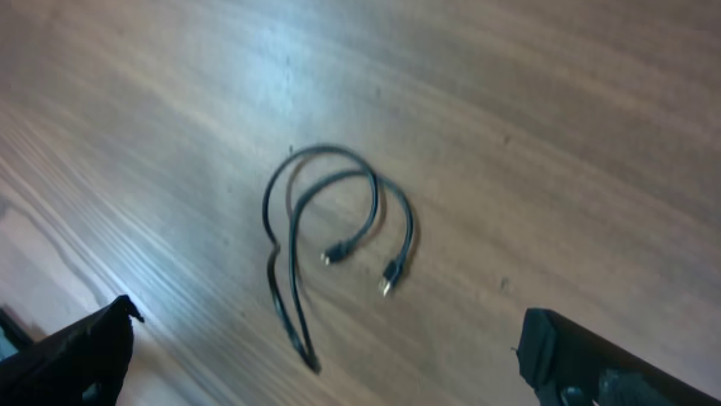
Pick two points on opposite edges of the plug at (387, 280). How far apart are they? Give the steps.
Real size ≈ 3.3 cm
Opposite edges: (381, 291), (398, 262)
Size in pixels = √((398 - 381)² + (291 - 262)²) = 34 px
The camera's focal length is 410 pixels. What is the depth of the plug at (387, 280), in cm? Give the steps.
Distance from the camera = focal length × real size / size in pixels = 410 × 3.3 / 34 = 39.8 cm
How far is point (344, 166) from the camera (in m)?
0.412
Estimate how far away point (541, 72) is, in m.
0.363
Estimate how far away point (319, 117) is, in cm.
42.4
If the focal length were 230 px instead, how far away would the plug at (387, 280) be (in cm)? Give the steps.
Distance from the camera = focal length × real size / size in pixels = 230 × 3.3 / 34 = 22.3 cm
